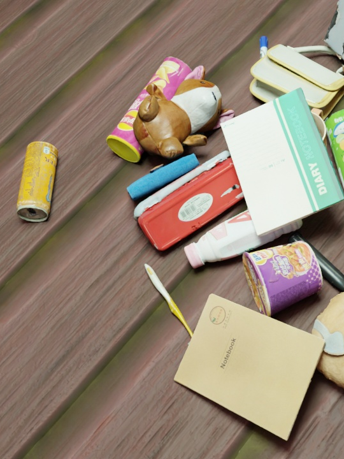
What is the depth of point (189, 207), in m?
0.979
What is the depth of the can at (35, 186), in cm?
108.9
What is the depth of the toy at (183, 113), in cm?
105.5
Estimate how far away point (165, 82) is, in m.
1.083
